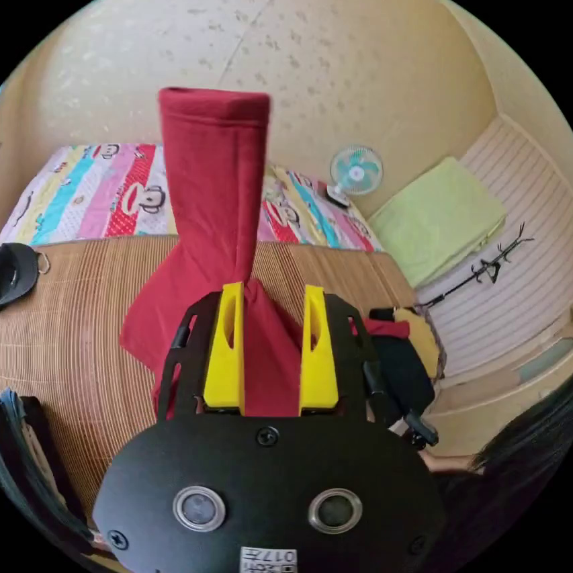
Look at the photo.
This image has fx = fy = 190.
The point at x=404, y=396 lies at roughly 0.50 meters from the camera.
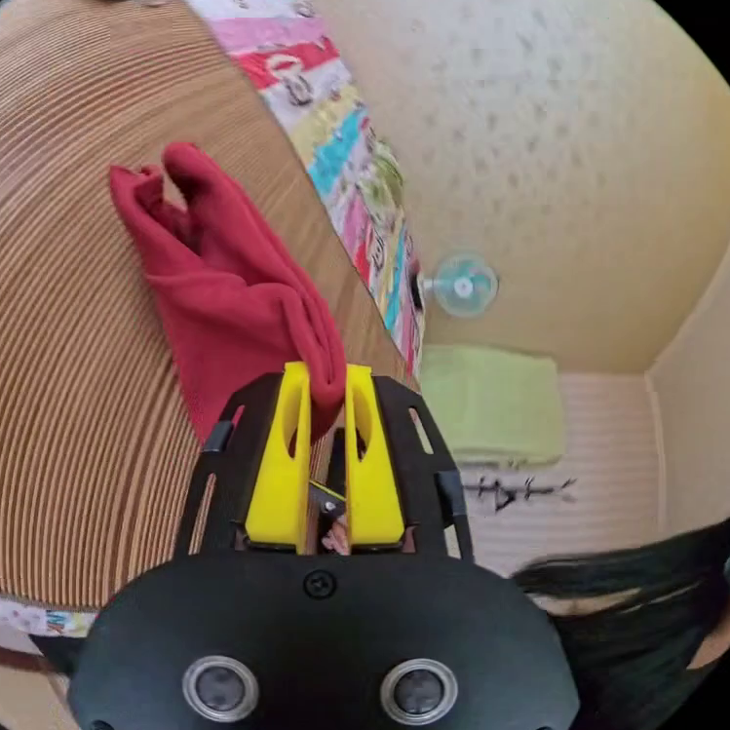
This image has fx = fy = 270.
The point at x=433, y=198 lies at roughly 1.28 meters from the camera.
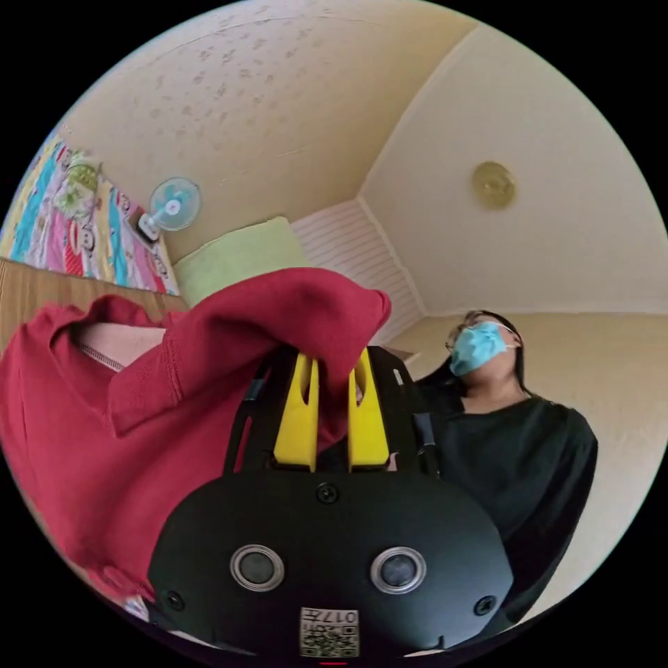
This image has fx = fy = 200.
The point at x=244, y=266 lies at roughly 2.05 meters from the camera.
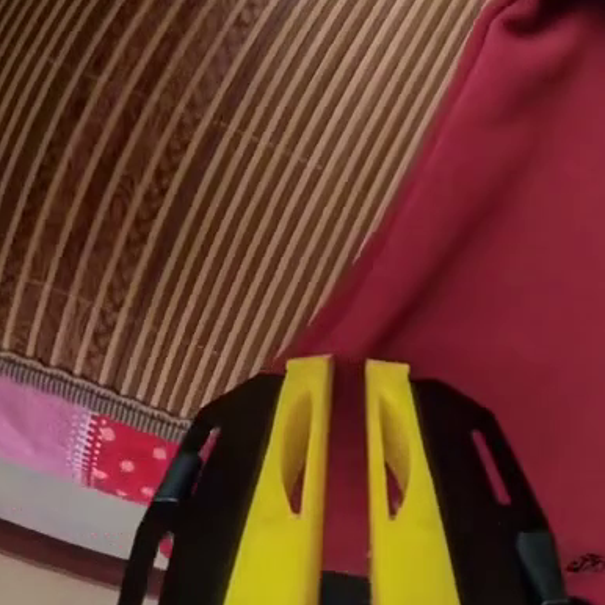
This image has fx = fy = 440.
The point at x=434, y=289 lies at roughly 0.26 meters from the camera.
